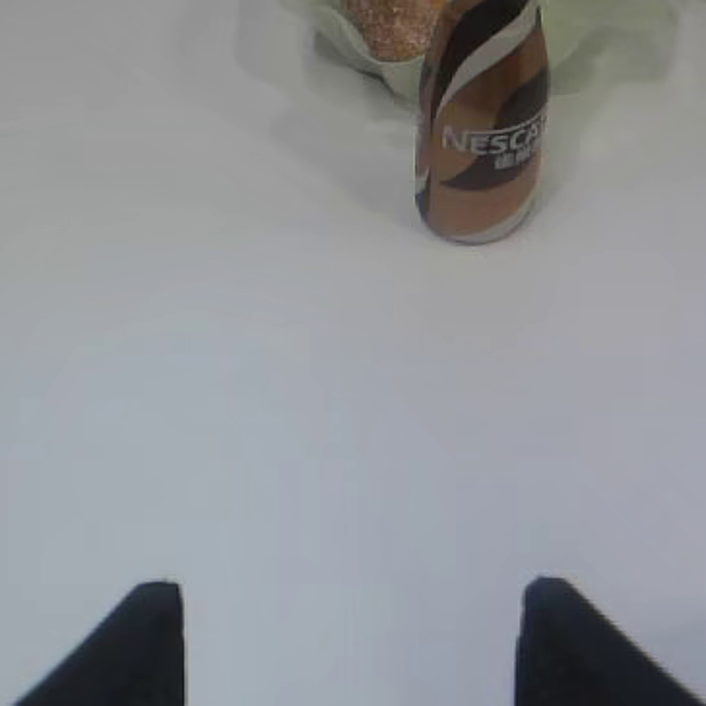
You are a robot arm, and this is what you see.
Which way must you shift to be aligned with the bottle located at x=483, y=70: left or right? Right.
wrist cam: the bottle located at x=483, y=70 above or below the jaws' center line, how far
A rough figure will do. Up by 6 cm.
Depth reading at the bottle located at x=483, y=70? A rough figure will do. 39 cm.
